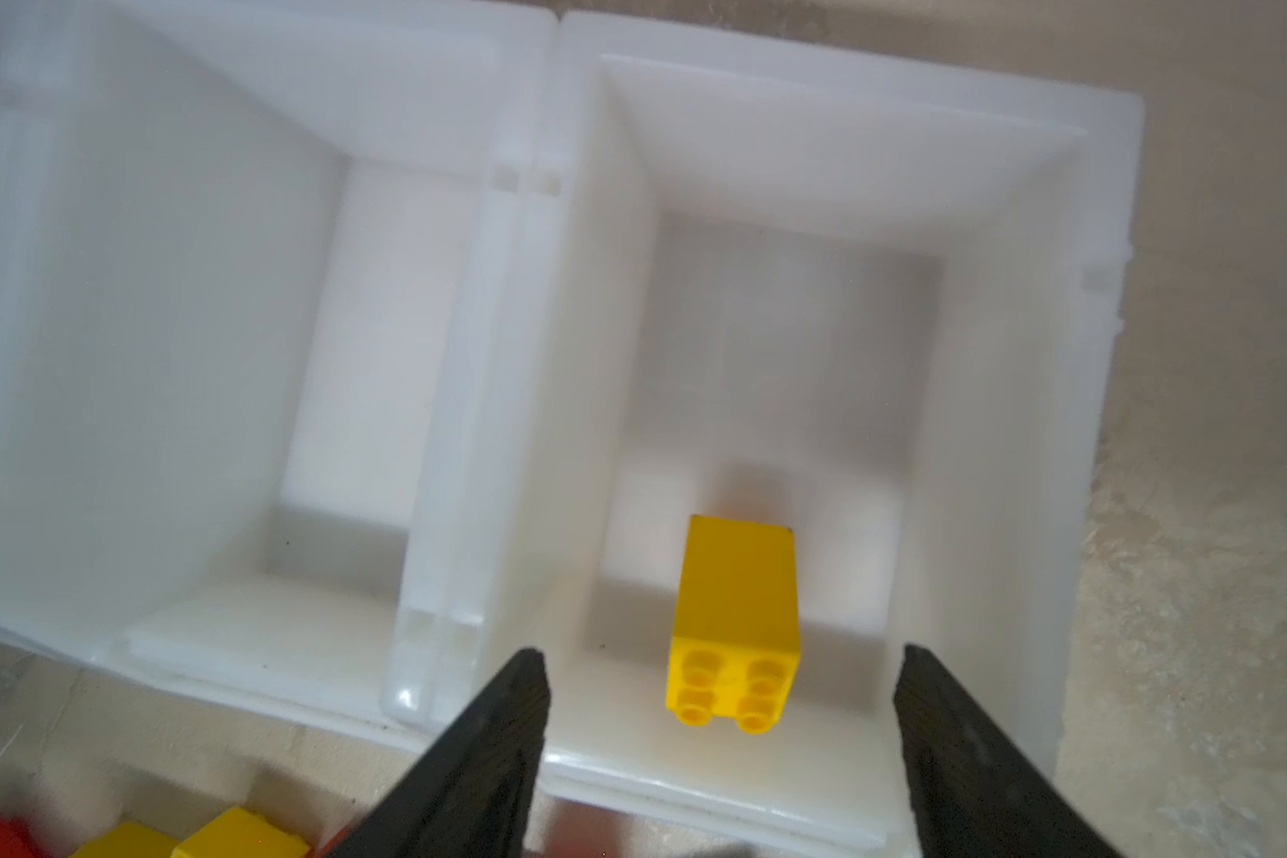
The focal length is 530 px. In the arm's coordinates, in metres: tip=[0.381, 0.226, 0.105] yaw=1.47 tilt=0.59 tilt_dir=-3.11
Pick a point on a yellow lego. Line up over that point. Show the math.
Yellow lego: at (733, 655)
Spot straight below the gripper: (730, 623)
Offset right in the picture ~ 0.001 m
Offset up in the picture ~ -0.007 m
Picture right, in the arm's axes = (cos(yaw), sin(yaw)) = (cos(1.47), sin(1.47)) = (0.101, 0.995)
Picture up, in the arm's axes = (-sin(yaw), cos(yaw)) = (-0.995, 0.101)
Move = offset right * picture right + offset up * picture up = 0.001 * (0.101, 0.995) + (-0.007) * (-0.995, 0.101) = (0.007, 0.000) m
Target = tip + move = (0.381, 0.226) + (0.007, 0.000) = (0.388, 0.226) m
Length of the move = sqrt(0.007**2 + 0.000**2) = 0.007 m
Already lined up (within 0.02 m)? 0.007 < 0.02, so yes
